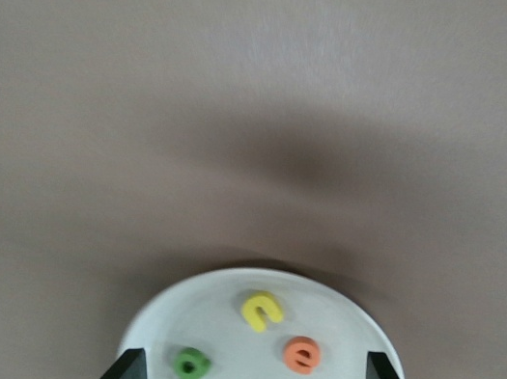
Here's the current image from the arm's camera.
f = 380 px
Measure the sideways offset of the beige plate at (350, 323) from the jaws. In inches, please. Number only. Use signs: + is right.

+2.2

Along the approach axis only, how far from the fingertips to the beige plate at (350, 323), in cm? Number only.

8.7

